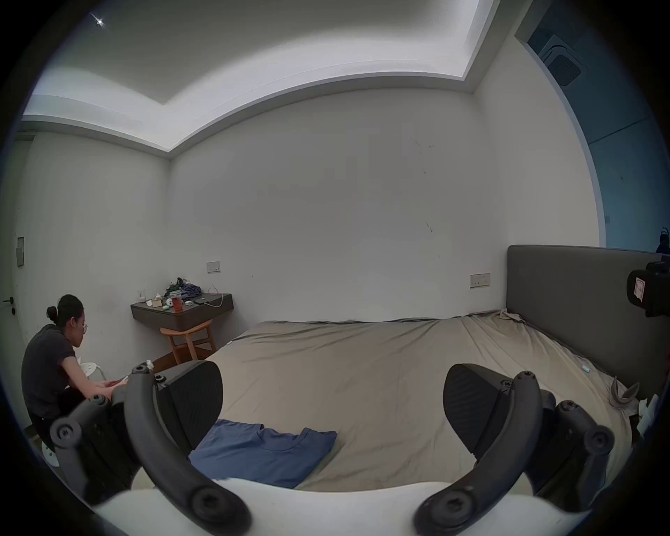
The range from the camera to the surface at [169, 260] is 1.722 metres.
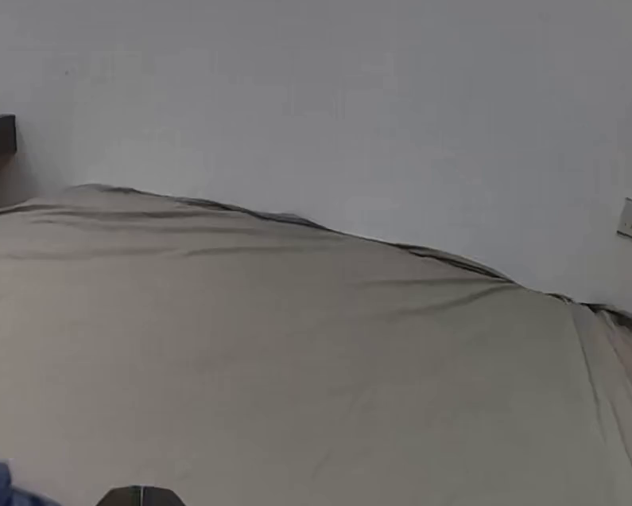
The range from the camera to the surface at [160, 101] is 1.231 metres.
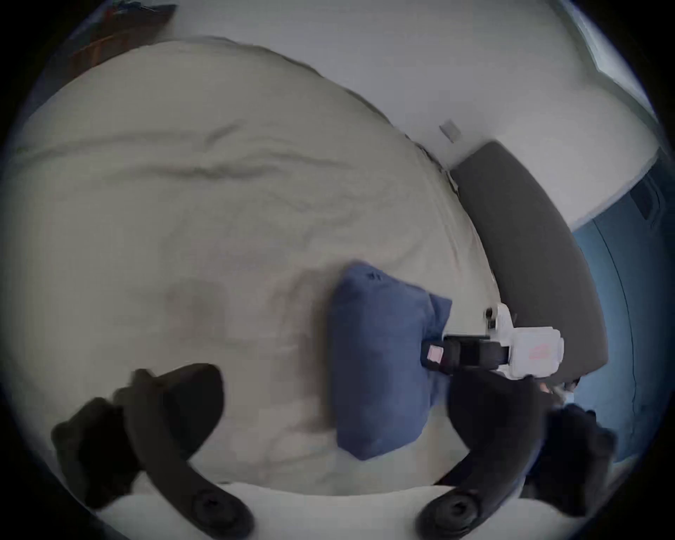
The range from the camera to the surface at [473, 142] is 1.005 metres.
